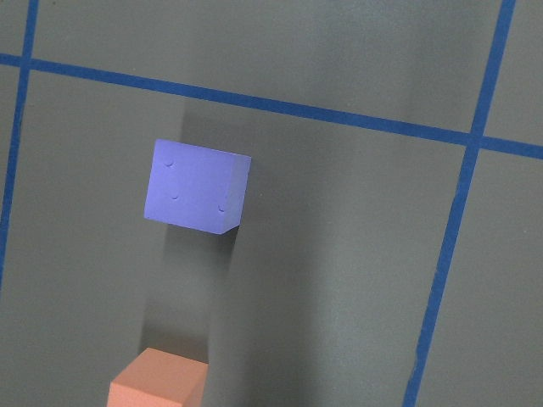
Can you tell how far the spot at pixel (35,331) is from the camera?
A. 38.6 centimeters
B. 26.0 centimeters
A
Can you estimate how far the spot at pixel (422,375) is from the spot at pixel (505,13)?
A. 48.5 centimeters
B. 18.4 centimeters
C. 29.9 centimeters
C
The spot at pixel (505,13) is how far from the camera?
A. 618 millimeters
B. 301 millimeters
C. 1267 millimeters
B
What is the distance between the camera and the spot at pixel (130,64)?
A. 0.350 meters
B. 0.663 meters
A
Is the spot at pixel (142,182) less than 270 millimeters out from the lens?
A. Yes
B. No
B
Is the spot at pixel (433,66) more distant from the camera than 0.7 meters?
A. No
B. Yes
A
